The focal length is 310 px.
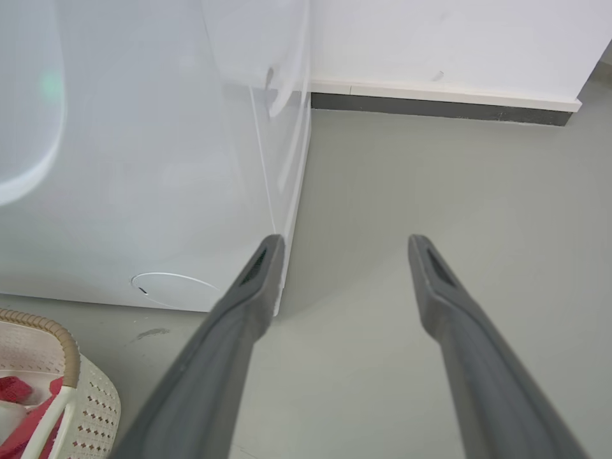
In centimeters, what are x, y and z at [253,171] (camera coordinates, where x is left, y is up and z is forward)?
(4.3, 4.9, 26.7)

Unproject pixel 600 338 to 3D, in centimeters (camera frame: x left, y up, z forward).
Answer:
(-44.0, -16.4, 41.9)

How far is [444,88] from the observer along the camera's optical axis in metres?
0.743

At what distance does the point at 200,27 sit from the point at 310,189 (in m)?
0.501

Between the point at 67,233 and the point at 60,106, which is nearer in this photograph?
the point at 60,106

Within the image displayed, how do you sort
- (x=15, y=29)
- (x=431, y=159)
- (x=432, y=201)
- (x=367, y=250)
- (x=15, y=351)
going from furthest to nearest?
1. (x=431, y=159)
2. (x=432, y=201)
3. (x=367, y=250)
4. (x=15, y=351)
5. (x=15, y=29)

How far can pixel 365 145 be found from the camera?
29.26 inches

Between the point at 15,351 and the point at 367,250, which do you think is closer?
the point at 15,351

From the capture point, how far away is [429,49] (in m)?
0.684

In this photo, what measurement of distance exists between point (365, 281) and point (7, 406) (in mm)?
445

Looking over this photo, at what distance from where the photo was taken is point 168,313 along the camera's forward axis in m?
0.492

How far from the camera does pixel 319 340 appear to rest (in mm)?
455

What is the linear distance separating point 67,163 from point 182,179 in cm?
8.3

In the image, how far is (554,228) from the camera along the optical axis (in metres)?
0.554

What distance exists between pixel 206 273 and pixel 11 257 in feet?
0.750

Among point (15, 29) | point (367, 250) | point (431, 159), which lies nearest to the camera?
point (15, 29)

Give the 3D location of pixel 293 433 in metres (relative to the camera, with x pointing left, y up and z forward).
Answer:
(0.015, -0.247, 0.383)

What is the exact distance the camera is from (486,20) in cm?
62.0

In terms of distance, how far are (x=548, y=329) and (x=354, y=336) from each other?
0.294 meters

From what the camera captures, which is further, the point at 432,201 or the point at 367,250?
the point at 432,201

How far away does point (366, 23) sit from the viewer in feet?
2.200

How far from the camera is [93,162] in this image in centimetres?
24.4

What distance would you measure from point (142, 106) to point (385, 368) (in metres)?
0.403
